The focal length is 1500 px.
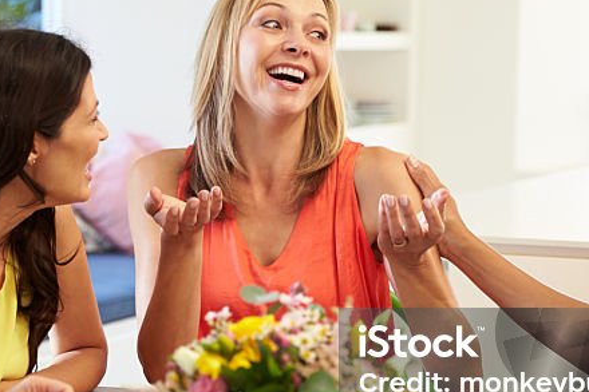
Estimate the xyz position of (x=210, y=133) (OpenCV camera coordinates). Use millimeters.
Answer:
(-150, -113, 2686)

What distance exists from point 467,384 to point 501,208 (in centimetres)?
154

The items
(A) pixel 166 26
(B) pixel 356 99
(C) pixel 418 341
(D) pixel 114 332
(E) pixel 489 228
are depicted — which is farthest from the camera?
(B) pixel 356 99

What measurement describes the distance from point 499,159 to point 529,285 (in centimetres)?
463

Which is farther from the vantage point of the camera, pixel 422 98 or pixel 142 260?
pixel 422 98

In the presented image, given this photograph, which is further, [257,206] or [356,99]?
[356,99]

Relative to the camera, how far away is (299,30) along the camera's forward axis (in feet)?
8.60

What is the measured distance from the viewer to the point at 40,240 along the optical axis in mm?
2291

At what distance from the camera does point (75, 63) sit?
2.24 m

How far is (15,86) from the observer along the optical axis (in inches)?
86.1

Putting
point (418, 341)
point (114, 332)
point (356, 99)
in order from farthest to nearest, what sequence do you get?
1. point (356, 99)
2. point (114, 332)
3. point (418, 341)

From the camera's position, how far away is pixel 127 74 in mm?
5881

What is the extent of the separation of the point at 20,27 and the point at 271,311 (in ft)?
1.97

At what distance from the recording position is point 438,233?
225 cm

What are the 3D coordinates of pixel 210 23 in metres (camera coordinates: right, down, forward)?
(-0.15, -0.31, 2.70)

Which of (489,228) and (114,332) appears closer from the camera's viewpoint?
(489,228)

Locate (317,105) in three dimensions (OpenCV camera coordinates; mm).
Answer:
(42, -163, 2706)

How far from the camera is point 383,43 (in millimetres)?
6744

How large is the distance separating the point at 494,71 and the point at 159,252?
182 inches

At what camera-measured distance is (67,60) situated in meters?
2.23

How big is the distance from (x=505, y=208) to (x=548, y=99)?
3538 mm

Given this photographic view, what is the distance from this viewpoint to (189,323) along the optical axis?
242 centimetres

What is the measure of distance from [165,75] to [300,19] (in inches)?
129
